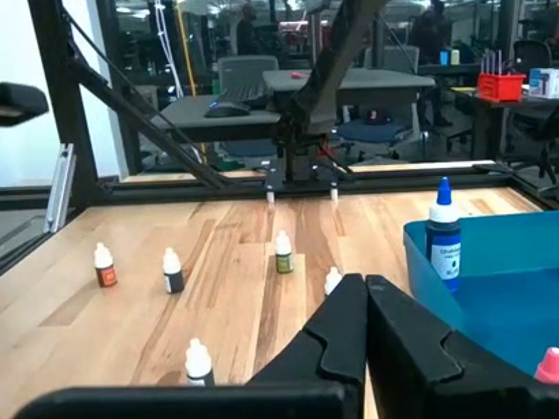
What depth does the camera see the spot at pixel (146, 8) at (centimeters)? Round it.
About 345 centimeters
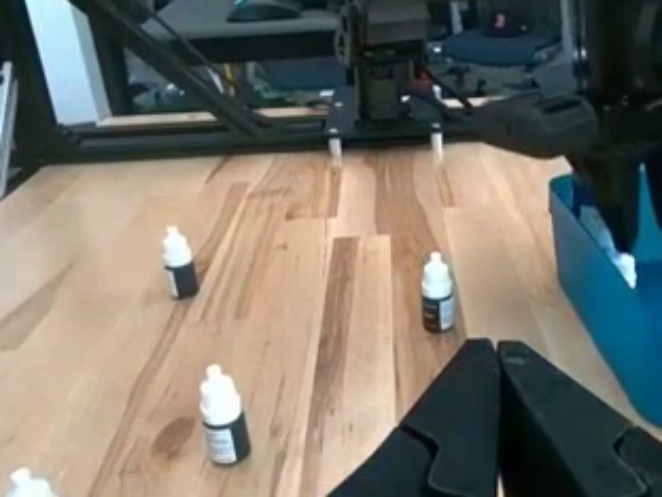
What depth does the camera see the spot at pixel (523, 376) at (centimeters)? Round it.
About 9 centimeters
